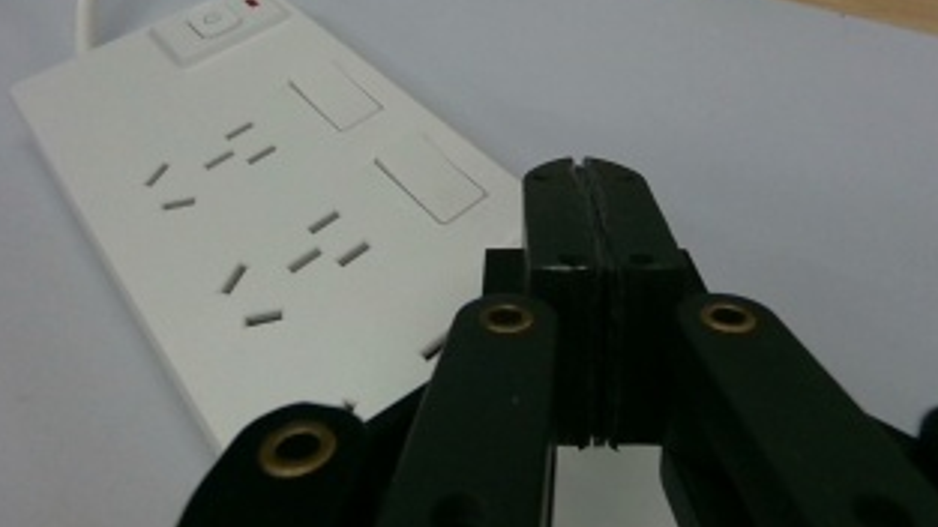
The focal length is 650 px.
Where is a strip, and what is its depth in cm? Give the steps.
Pixel: (259, 217)
Opposite edges: (122, 292), (430, 112)
Apparent span = sqrt((430 - 122)^2 + (292 - 112)^2) = 357 px
Real span ≈ 8.4 cm
Distance = focal length * real span / apparent span = 650 * 8.4 / 357 = 15.3 cm
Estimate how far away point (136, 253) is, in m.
0.151
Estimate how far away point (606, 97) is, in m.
0.216
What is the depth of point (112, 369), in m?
0.157
